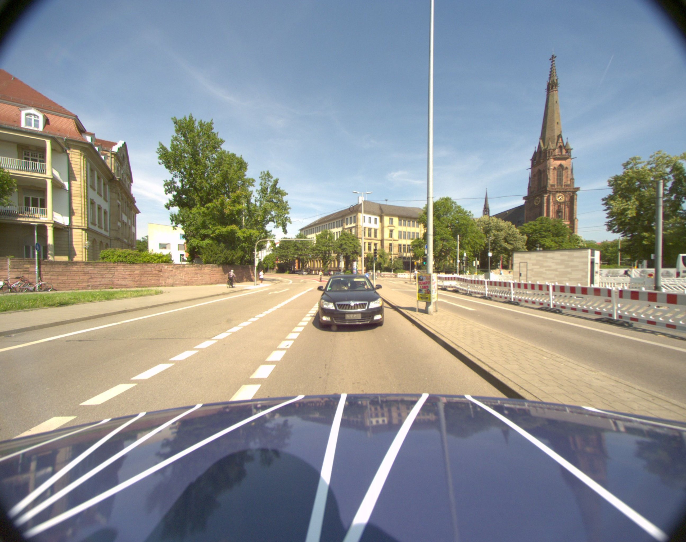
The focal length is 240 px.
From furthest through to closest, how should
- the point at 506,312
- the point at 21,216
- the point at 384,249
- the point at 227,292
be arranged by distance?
1. the point at 384,249
2. the point at 21,216
3. the point at 227,292
4. the point at 506,312

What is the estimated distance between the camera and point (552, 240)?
7237cm

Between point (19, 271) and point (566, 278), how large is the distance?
3515 centimetres

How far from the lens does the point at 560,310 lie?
29.8 ft

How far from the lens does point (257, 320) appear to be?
8.48 m

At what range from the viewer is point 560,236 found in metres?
71.0

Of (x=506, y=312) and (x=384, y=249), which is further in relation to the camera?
(x=384, y=249)

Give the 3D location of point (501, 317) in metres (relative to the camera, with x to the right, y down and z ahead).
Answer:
(5.55, 1.55, 8.50)

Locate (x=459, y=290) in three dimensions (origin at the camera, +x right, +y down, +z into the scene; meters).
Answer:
(8.24, 1.19, 17.30)

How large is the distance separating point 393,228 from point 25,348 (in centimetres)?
7704

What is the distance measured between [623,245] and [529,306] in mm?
49652

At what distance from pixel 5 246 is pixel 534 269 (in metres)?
46.3

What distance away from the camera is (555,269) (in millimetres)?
14818

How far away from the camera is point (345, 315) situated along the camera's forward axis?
590 cm

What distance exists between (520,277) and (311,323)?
15680 millimetres

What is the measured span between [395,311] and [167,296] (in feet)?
49.4

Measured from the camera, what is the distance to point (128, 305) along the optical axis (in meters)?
11.7

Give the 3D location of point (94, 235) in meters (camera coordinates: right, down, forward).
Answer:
(-29.98, -4.52, 28.85)

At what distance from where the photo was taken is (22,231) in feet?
79.2

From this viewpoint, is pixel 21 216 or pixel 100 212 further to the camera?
pixel 100 212

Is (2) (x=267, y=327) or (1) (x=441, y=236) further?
(1) (x=441, y=236)

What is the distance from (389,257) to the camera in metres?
68.9

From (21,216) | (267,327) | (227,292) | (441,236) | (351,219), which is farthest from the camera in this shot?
(351,219)
